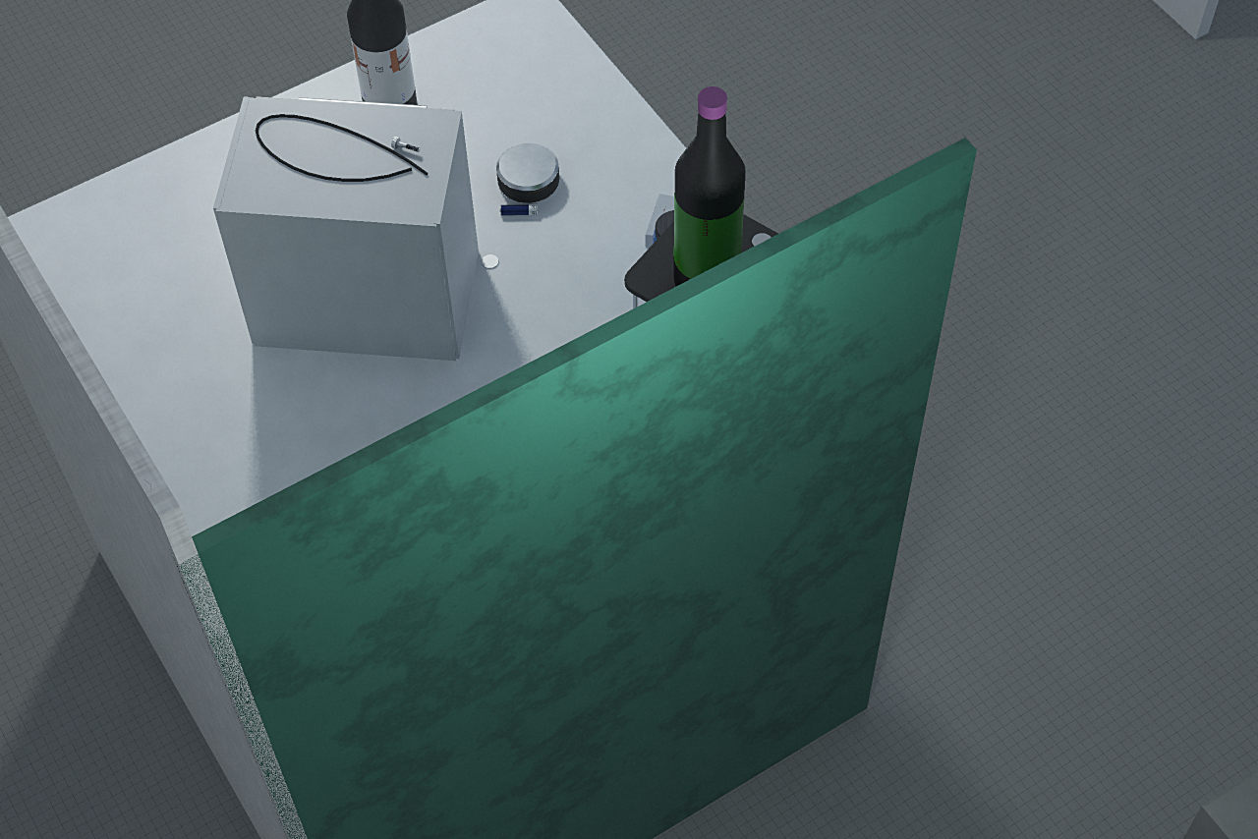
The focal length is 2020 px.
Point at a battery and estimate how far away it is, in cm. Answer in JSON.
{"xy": [519, 209], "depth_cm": 272.9}
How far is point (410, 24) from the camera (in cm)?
413.2
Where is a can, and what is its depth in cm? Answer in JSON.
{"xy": [528, 173], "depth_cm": 273.5}
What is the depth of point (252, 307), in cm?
255.4
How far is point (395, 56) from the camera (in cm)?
272.4
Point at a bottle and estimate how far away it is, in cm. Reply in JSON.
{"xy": [708, 194], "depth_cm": 213.8}
